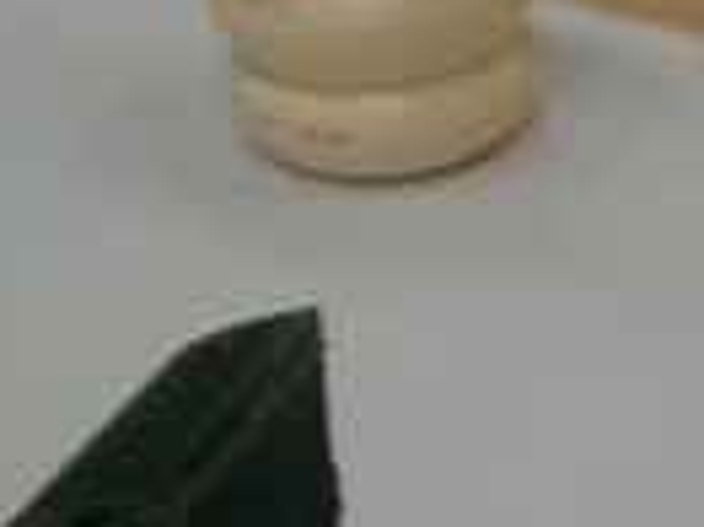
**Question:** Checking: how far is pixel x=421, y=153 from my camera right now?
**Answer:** Somewhere near 14.4 inches.

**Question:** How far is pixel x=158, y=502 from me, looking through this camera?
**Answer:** 2.9 inches, roughly.

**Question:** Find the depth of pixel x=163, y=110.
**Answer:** About 17.2 inches.

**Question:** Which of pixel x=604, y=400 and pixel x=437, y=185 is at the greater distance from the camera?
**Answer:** Pixel x=437, y=185 is deeper.

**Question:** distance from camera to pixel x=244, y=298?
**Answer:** The camera is 13.2 inches from pixel x=244, y=298.

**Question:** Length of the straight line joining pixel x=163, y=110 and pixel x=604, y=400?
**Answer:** It's about 8.6 inches.

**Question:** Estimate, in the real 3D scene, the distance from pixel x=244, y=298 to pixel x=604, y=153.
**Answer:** roughly 5.0 inches

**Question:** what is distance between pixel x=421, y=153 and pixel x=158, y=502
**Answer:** Roughly 11.8 inches in a straight line.

